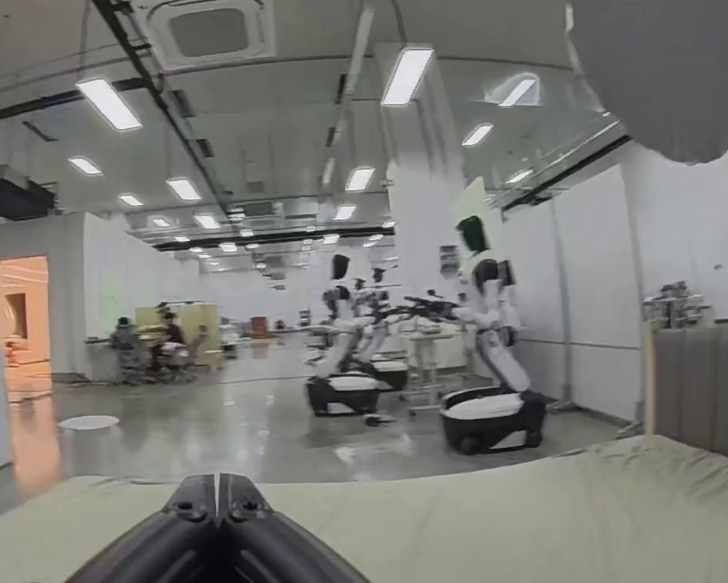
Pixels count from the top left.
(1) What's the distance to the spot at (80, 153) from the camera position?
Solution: 7.80m.
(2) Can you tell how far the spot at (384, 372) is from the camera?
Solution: 5.30m.
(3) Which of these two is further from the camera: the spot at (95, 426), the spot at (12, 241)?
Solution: The spot at (12, 241).
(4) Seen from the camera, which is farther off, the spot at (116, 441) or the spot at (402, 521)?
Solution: The spot at (116, 441).
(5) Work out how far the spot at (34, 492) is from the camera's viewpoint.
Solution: 1.78m.
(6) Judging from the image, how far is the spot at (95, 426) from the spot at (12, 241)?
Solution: 6.73m.
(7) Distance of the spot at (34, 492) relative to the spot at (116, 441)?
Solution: 0.67m.
